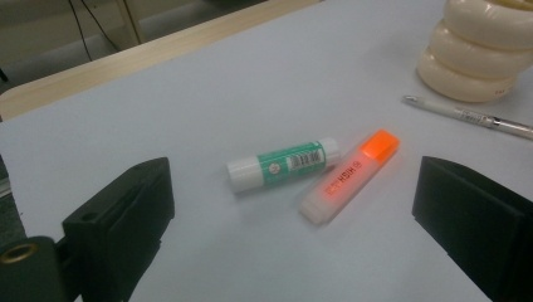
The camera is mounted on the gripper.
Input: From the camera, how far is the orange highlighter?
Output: approx. 9 inches
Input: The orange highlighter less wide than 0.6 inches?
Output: no
